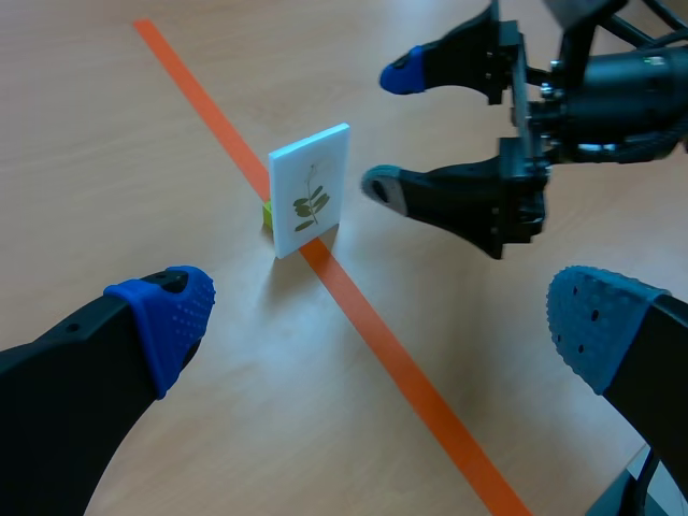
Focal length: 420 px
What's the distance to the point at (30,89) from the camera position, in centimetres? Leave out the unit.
35.2
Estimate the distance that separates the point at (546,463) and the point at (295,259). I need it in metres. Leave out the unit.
0.209
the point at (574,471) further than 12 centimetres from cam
Yes
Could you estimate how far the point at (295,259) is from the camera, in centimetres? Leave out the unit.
30.5
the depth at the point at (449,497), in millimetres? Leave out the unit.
239
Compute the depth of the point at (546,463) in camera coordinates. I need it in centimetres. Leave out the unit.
25.6
